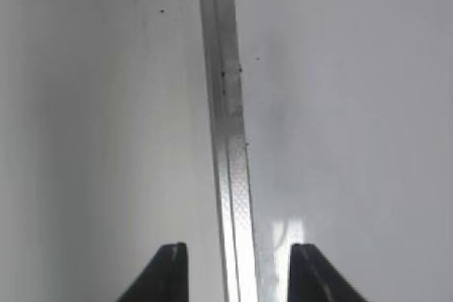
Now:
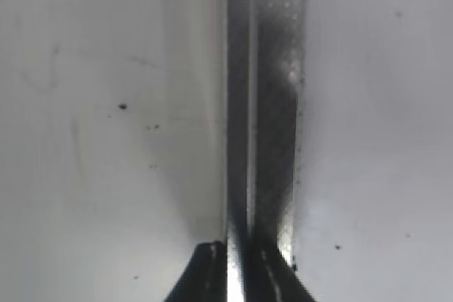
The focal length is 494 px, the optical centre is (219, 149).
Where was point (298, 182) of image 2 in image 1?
[237, 36]
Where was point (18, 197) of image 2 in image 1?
[122, 54]
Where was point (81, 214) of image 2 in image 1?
[147, 60]
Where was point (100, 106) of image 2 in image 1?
[156, 10]
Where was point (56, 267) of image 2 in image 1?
[136, 88]
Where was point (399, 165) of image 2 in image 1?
[277, 26]
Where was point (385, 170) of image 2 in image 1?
[271, 28]
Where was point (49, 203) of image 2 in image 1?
[135, 56]
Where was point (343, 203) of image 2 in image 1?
[257, 44]
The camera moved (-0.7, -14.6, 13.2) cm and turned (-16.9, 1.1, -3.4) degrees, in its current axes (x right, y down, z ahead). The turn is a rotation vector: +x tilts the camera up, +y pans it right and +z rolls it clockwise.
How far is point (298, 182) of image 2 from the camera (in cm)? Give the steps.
Match in image 1: (237, 36)
Lens distortion: small
Without the rotation = (237, 36) rotated by (16.9, -1.1, 3.4) degrees = (241, -132)
Shift in y = -132 - 182 = -314 px
Pixels from centre = -132 - 149 = -281 px
Depth = (focal length * move down - pixels from centre * move ahead) / shift = (494 * (-14.6) - (-281) * 13.2) / (-314) = (-7212.4 - (-3709.2)) / (-314) = -3503.2 / (-314) = 11.2 cm
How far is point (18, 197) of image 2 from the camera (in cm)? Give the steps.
Match in image 1: (122, 54)
Lens distortion: small
Without the rotation = (122, 54) rotated by (16.9, -1.1, 3.4) degrees = (112, -119)
Shift in y = -119 - 197 = -316 px
Pixels from centre = -119 - 149 = -268 px
Depth = (focal length * move down - pixels from centre * move ahead) / shift = (494 * (-14.6) - (-268) * 13.2) / (-316) = (-7212.4 - (-3537.6)) / (-316) = -3674.8 / (-316) = 11.6 cm
